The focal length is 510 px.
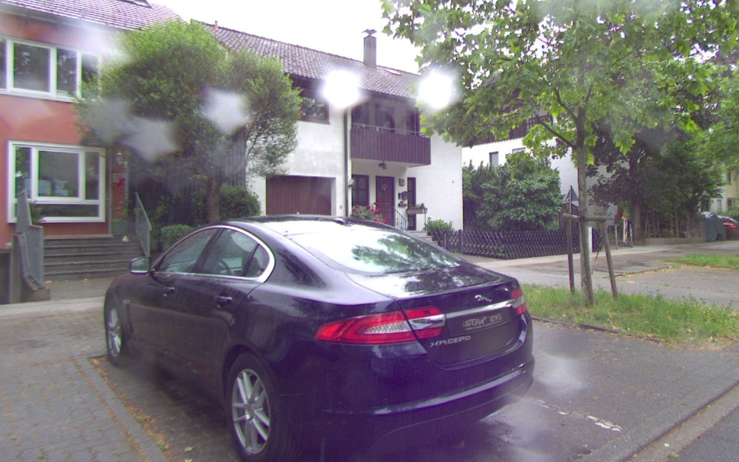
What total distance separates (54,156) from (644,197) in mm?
23925

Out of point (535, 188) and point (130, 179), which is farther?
point (535, 188)

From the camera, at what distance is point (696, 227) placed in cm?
2626

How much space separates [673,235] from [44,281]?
83.3ft

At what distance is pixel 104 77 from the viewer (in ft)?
34.0

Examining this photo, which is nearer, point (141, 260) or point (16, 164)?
point (141, 260)

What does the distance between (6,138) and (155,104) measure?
650 centimetres

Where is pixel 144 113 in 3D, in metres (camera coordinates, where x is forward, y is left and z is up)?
(10.75, 4.58, 2.33)

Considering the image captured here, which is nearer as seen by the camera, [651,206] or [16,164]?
[16,164]

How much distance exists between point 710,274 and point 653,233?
12370mm

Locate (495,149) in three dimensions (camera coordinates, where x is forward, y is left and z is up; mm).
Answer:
(33216, -8403, 5227)

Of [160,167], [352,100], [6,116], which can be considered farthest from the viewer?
[352,100]

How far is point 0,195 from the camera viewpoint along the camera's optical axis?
14.0 metres

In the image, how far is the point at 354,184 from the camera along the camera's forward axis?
19.3 meters

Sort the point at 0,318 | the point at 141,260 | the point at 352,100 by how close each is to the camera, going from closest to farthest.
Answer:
the point at 141,260 < the point at 0,318 < the point at 352,100

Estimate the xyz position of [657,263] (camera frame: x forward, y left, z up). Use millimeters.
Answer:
(14192, -8311, -895)

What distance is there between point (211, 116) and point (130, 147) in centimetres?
207

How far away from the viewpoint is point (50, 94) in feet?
48.2

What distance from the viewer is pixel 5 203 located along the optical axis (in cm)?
1408

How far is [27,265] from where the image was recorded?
1119cm

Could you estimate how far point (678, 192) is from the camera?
23699mm

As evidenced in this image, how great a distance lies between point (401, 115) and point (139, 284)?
16.7 metres

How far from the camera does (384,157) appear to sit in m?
18.2
